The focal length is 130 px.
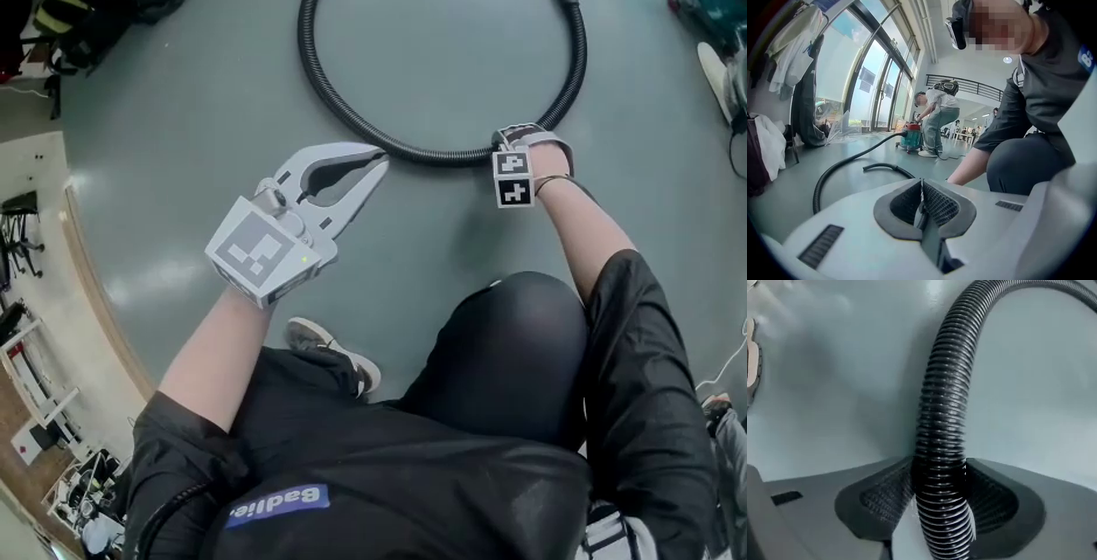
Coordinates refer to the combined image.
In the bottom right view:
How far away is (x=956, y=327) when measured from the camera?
3.61 inches

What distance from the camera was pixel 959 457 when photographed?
3.95 inches

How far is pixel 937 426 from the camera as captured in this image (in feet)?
0.33

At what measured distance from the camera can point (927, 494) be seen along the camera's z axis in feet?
0.33

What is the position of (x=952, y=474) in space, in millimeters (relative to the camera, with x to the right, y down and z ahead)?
(22, 41, 99)

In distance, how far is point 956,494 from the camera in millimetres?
99

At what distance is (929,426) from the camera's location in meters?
0.10

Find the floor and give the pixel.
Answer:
[847,348]

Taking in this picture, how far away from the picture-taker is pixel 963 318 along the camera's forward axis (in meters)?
0.09

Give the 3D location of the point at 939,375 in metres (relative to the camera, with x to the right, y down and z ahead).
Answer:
(0.013, -0.033, 0.097)

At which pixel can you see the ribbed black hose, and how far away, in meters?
(945, 374), 0.096 meters

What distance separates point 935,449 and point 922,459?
1.3 cm

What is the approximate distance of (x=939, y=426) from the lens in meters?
0.10

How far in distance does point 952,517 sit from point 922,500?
27 mm
